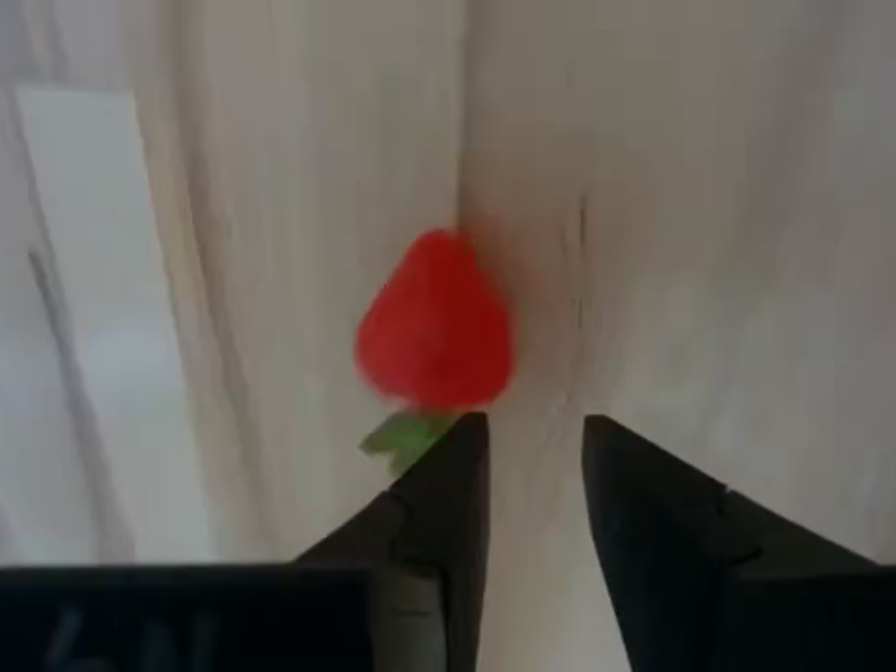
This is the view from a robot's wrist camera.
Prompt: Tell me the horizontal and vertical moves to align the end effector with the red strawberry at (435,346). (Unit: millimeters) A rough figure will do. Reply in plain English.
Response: 21 mm to the left and 6 mm up should do it.

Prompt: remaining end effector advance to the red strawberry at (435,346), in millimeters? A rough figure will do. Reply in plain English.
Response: 37 mm.

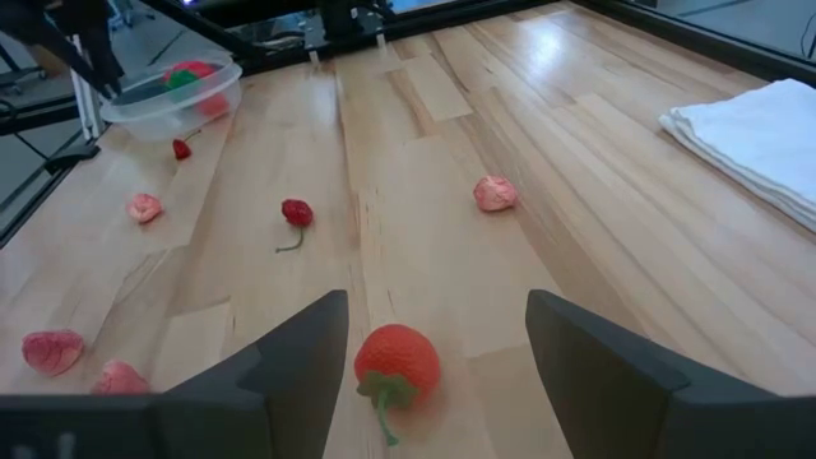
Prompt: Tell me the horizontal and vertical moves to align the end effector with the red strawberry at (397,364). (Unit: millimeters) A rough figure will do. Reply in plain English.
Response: 13 mm to the left and 65 mm down should do it.

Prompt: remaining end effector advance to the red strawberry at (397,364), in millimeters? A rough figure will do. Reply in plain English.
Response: 58 mm.

